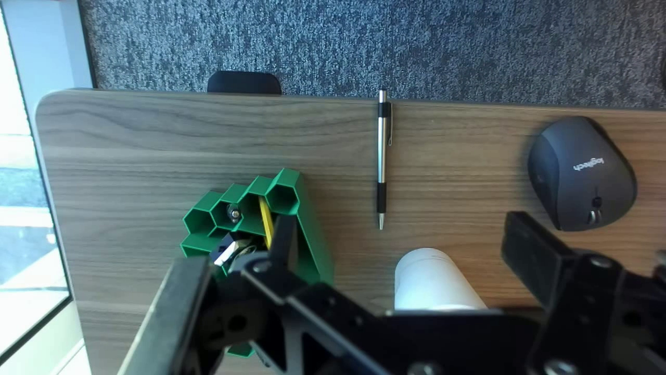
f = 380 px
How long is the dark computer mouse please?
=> Maybe 0.09 meters.
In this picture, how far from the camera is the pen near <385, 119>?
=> The pen near <385, 119> sits about 0.32 meters away.
